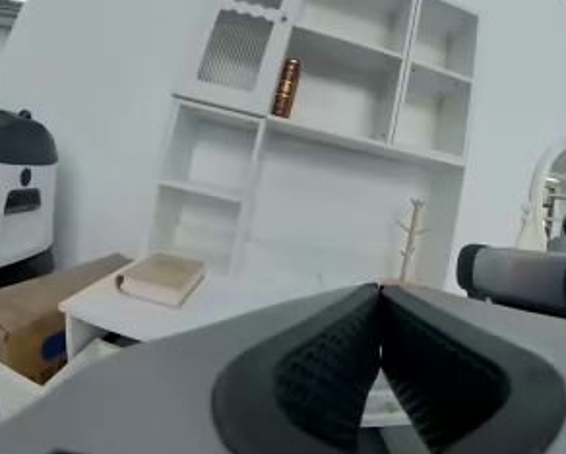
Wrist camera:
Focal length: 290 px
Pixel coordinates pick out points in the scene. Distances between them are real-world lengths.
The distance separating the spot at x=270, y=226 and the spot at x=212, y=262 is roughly 25cm.
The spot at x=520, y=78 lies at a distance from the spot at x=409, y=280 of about 119cm.
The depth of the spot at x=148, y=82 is 107cm.
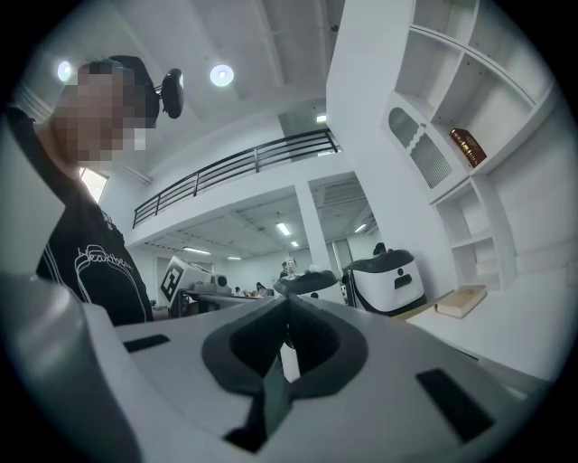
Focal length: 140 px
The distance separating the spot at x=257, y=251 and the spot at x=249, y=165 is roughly 356cm.
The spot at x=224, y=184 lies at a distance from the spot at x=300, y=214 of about 189cm.
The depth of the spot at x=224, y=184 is 216cm.
